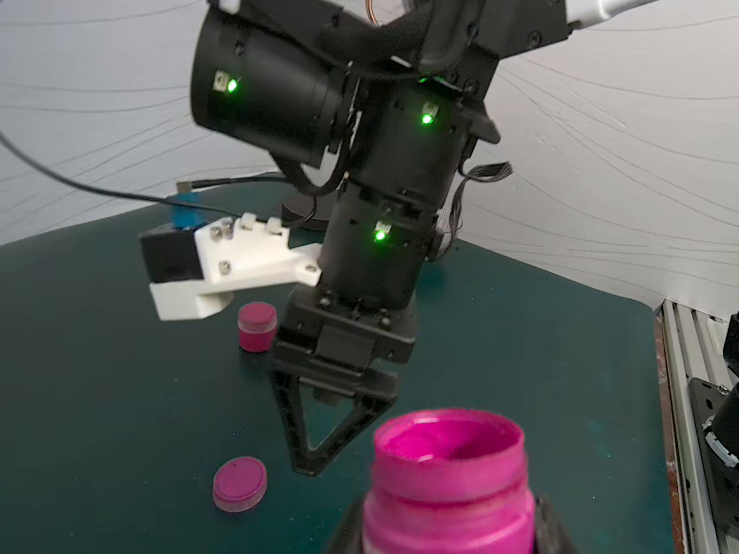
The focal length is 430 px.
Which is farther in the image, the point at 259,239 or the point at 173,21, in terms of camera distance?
the point at 173,21

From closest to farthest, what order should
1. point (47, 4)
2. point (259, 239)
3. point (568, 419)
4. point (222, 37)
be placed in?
1. point (222, 37)
2. point (259, 239)
3. point (568, 419)
4. point (47, 4)

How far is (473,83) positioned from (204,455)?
0.992 ft

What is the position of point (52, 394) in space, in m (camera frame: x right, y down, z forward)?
(-0.232, 0.084, 0.379)

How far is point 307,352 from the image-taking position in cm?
20.3

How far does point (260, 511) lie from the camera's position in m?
0.305

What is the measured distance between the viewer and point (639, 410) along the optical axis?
1.333ft

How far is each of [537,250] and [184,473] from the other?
0.582 m

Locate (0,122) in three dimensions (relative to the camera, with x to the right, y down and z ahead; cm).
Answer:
(-36.2, -14.6, 52.1)

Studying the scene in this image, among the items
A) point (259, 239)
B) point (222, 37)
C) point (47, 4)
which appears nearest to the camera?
point (222, 37)

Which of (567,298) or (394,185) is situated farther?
(567,298)

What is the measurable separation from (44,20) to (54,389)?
1.201 feet

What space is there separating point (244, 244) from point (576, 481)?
31.2 cm

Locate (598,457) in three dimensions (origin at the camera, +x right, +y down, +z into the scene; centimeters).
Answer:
(20.7, 15.4, 35.3)

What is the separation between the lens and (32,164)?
1.820 feet

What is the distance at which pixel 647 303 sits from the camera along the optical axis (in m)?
0.634

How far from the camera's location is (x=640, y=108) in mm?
552

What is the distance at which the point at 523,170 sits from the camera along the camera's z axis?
26.07 inches

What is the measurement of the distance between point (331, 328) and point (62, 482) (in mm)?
237

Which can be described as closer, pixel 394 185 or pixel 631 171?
pixel 394 185

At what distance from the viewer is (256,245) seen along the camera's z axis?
0.720 ft

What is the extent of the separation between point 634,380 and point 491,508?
0.485 metres

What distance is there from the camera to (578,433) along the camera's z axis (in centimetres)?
37.7
